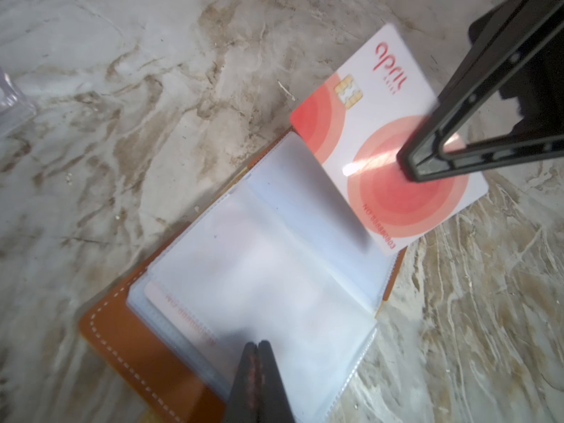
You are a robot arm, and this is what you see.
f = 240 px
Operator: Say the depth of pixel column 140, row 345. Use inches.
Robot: 3.4 inches
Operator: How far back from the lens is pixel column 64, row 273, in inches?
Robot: 3.5 inches
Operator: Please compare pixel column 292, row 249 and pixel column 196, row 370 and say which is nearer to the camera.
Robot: pixel column 196, row 370
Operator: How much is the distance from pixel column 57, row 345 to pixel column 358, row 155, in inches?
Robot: 5.8 inches
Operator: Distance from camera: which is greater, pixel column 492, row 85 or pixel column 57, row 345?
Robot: pixel column 492, row 85
